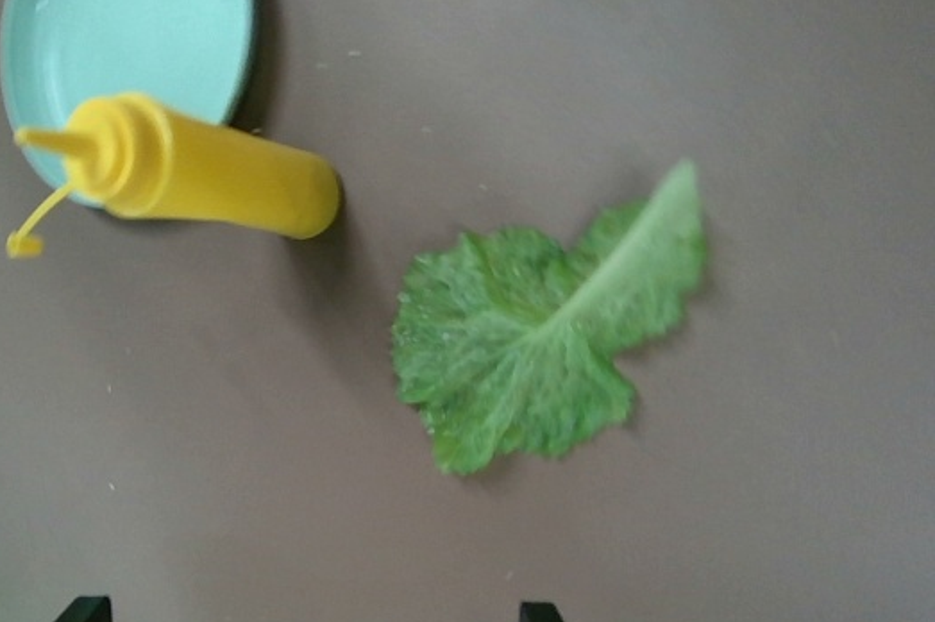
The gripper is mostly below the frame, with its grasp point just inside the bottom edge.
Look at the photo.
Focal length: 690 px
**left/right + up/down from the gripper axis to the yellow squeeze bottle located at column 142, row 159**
The gripper should go 7.0 cm left and 12.3 cm up.

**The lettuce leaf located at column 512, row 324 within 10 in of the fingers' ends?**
Yes

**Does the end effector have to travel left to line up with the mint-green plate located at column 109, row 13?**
Yes

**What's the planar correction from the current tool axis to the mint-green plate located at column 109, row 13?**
To center the mint-green plate located at column 109, row 13 on the tool axis, the gripper moves 14.9 cm left and 24.8 cm up.

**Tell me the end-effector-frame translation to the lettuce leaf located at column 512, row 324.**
The hand-frame displacement from the fingertips to the lettuce leaf located at column 512, row 324 is 8.0 cm right, 5.9 cm up and 16.6 cm forward.

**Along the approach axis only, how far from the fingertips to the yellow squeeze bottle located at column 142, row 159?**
About 10.3 cm.

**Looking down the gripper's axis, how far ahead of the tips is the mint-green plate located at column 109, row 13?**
Around 30.2 cm to go.

